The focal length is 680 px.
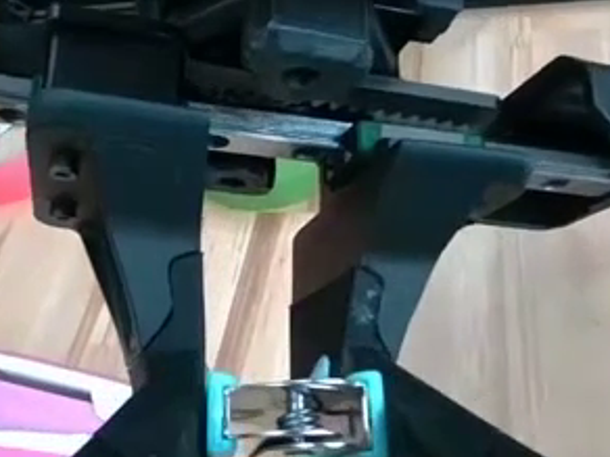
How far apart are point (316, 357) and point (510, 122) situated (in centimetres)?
6.5

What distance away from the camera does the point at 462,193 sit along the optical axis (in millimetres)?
129

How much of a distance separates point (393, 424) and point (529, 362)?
312mm

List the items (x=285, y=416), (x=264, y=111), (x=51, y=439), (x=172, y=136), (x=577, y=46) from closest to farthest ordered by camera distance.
(x=285, y=416) → (x=172, y=136) → (x=264, y=111) → (x=51, y=439) → (x=577, y=46)

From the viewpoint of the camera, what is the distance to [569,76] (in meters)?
0.14

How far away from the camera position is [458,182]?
128 mm

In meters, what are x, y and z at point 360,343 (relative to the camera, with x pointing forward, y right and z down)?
(0.125, 0.010, 0.021)

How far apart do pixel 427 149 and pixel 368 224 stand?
0.055 ft

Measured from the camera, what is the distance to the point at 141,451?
68mm

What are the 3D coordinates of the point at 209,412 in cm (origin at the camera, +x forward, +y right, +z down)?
(8.6, -1.2, 2.4)

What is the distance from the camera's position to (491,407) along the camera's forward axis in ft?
1.17

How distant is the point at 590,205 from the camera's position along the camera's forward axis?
0.17 metres

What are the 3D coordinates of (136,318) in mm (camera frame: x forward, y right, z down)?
(113, -29, 15)

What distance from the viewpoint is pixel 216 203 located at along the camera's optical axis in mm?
484

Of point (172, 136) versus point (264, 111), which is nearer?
point (172, 136)

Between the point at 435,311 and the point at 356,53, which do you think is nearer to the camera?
the point at 356,53

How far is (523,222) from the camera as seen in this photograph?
0.19 metres

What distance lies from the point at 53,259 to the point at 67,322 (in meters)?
0.06

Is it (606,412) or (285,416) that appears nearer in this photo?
(285,416)

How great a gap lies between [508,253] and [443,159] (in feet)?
1.01

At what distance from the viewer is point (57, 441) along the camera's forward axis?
339 millimetres

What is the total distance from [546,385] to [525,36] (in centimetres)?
30.0

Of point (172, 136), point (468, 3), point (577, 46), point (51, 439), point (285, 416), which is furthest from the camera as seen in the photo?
point (468, 3)
